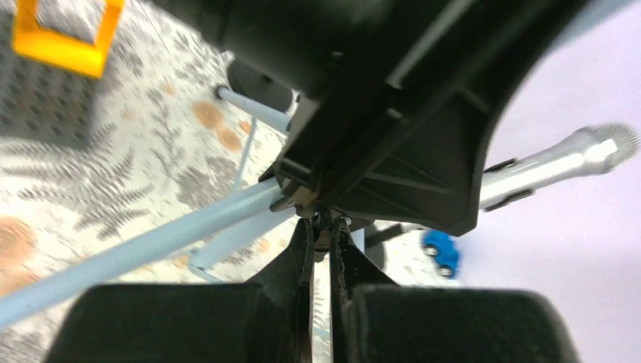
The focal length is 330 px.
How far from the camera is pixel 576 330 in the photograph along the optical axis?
21.97 inches

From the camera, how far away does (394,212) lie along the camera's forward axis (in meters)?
0.139

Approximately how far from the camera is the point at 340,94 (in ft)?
0.283

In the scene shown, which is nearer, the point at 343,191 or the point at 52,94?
the point at 343,191

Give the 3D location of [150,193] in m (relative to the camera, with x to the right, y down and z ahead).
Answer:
(-0.172, 0.009, 0.321)

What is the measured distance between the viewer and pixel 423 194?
13.4 centimetres

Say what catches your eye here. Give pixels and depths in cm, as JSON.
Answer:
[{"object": "black housing", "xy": [394, 113], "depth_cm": 9.1}, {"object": "small fitting", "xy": [323, 221], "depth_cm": 13.6}]

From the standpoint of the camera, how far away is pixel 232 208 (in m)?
0.141

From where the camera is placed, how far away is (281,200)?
0.141 m

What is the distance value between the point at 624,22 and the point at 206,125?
57.4 centimetres

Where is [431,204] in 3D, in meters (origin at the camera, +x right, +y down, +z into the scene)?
(0.046, 0.008, 0.138)

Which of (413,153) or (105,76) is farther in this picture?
(105,76)

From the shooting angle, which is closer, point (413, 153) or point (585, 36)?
point (413, 153)

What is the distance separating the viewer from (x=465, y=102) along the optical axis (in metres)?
0.096

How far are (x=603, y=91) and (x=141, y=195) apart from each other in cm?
62.0

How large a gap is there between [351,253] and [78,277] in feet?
0.394

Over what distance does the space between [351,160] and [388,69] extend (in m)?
0.033

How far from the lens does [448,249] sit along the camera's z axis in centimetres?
60.5
